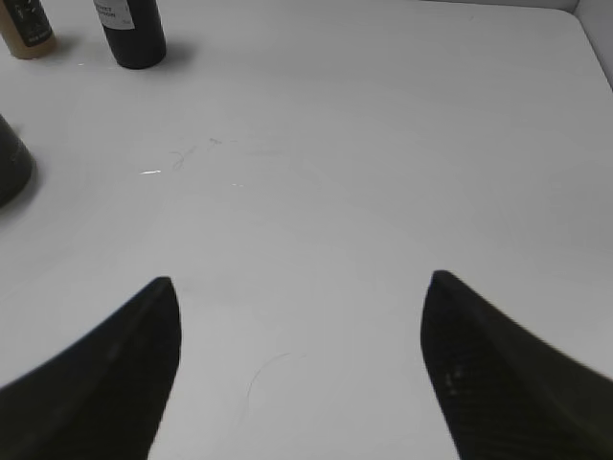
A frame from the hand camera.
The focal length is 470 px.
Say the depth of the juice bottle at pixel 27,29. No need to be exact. around 508mm
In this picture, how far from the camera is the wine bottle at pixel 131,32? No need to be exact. around 486mm
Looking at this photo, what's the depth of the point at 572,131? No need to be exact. around 463mm
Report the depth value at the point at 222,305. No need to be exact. around 344mm
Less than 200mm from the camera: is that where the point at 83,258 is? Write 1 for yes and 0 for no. 0
